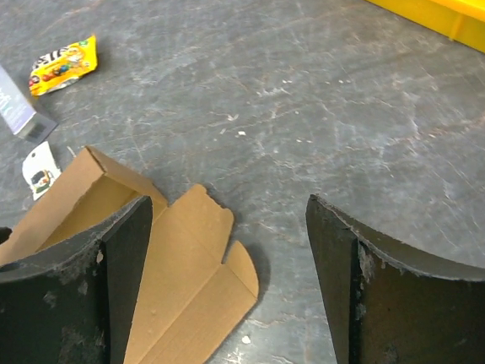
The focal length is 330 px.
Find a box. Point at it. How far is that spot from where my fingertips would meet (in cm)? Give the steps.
Where the fingertips would meet: at (228, 205), depth ≈ 14.9 cm
Box: at (24, 114), depth ≈ 45.3 cm
Forward = object depth - fingertip depth = 45.3 - 14.9 = 30.4 cm
Right of the fingertips ≈ -28.8 cm
Down from the fingertips ≈ -8.8 cm
Total distance = sqrt(forward^2 + right^2 + down^2) = sqrt(30.4^2 + (-28.8)^2 + (-8.8)^2) = 42.8 cm
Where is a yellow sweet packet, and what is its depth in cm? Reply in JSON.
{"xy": [57, 69], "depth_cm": 47.9}
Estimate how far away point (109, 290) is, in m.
0.098
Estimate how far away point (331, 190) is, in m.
0.309
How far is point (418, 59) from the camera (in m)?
0.322
